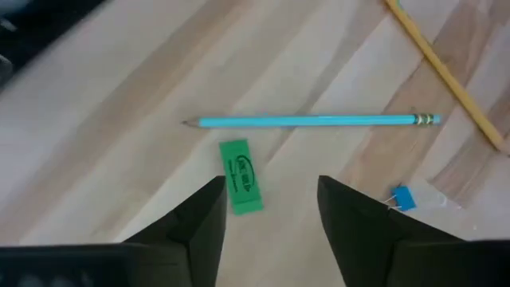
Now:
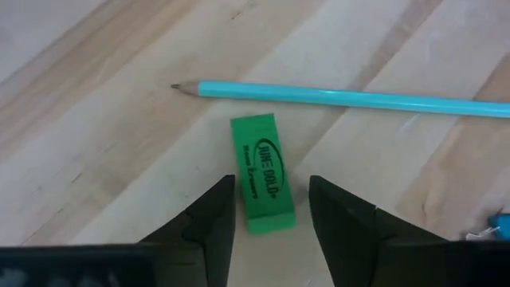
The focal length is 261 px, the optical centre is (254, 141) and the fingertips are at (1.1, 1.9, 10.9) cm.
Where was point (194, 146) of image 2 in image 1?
[198, 160]
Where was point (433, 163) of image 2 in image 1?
[354, 157]
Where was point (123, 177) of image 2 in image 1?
[156, 183]
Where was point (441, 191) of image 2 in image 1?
[360, 175]
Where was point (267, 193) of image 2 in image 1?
[243, 188]
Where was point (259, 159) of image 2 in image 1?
[238, 168]
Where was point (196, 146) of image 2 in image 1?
[199, 160]
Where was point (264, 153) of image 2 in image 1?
[241, 164]
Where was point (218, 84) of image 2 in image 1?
[211, 119]
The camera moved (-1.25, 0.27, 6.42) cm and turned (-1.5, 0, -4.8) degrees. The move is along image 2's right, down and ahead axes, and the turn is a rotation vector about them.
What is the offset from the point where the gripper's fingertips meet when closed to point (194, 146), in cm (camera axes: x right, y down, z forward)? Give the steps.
Match in image 1: (198, 160)
Lens distortion: small
With the camera's turn undone = (198, 160) rotated by (1.5, 0, 4.8) degrees = (197, 148)
Disparity in x = 197 − 194 = 3 px, too small to triangulate
Depth ≈ 11.1 cm
Right of the camera = (x − centre x) × depth / focal length = (194 − 254) × 11.1 / 261 = -2.6 cm
Down from the camera = (y − centre y) × depth / focal length = (146 − 141) × 11.1 / 261 = 0.2 cm
From the fingertips = (right, down, depth) − fingertips = (-2.6, 0.2, 11.1) − (1.1, 1.9, 10.9) = (-3.7, -1.7, 0.2) cm
Between the fingers? maybe
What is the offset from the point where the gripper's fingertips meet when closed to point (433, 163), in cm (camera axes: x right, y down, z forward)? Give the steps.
Match in image 1: (354, 157)
Lens distortion: small
With the camera's turn undone = (354, 157) rotated by (1.5, 0, 4.8) degrees = (352, 158)
Disparity in x = 352 − 433 = -81 px
Pixels from centre = 352 − 254 = 98 px
Depth = (focal length × move right − pixels from centre × move ahead) / disparity = (261 × (-1.25) − 98 × 6.42) / (-81) = (-326.25 − 629.16) / (-81) = -955.41 / (-81) = 11.8 cm
Right of the camera = (x − centre x) × depth / focal length = (433 − 254) × 11.8 / 261 = 8.1 cm
Down from the camera = (y − centre y) × depth / focal length = (163 − 141) × 11.8 / 261 = 1.0 cm
From the fingertips = (right, down, depth) − fingertips = (8.1, 1.0, 11.8) − (1.1, 1.9, 10.9) = (7.0, -0.9, 0.9) cm
Between the fingers? no
